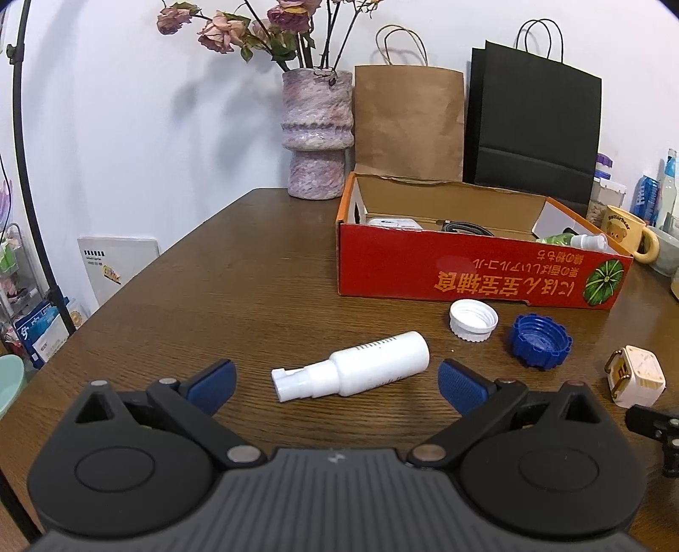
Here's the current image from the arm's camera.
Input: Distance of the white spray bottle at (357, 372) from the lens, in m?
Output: I'd estimate 0.177 m.
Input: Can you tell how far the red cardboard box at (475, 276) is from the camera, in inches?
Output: Estimated at 10.3 in.
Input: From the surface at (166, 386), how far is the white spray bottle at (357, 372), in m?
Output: approx 0.113 m
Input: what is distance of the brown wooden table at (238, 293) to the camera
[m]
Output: The depth is 0.288 m.
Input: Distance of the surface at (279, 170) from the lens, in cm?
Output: The surface at (279, 170) sits about 64.8 cm away.
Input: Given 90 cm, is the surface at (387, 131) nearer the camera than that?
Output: yes
